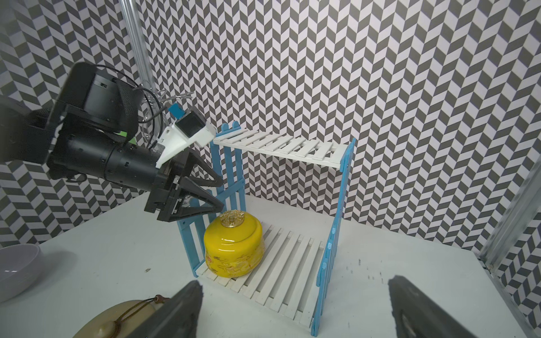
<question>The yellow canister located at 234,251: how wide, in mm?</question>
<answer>125 millimeters</answer>
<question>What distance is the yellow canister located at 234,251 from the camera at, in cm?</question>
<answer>38.2 centimeters</answer>
